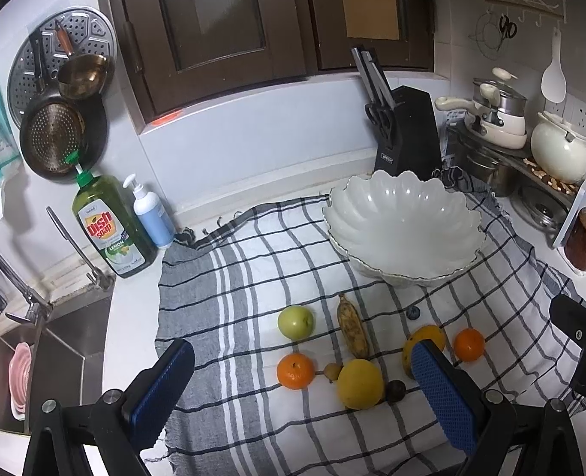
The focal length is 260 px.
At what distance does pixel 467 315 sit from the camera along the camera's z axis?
1.063 ft

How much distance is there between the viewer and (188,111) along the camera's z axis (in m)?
0.474

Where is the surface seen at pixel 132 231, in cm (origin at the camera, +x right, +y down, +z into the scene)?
(-32.6, -2.1, 46.6)

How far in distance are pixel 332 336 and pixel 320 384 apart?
71mm

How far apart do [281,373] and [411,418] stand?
0.173 meters

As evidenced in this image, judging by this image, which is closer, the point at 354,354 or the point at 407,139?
the point at 354,354

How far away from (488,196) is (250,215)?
565mm

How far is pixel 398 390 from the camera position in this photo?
0.258 m

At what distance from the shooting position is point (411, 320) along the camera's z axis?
0.343m

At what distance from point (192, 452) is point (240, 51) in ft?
2.272

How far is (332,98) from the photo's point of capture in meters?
0.523

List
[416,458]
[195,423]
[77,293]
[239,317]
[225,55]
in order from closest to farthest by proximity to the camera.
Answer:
[416,458] < [195,423] < [239,317] < [225,55] < [77,293]

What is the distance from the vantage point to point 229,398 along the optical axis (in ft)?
0.973

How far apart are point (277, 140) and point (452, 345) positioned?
516mm

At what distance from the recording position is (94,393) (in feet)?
1.070

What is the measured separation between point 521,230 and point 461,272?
30.6 cm

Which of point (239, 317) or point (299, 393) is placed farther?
point (239, 317)

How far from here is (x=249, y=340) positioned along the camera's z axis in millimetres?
361

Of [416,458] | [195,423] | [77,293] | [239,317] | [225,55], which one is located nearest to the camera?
[416,458]

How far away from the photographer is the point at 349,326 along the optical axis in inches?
12.95

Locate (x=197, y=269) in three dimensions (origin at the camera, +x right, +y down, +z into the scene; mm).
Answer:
(-187, 58, 489)

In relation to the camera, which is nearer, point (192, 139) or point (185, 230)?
point (192, 139)

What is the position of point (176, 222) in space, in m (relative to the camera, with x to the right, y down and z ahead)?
(-0.276, -0.041, 0.584)
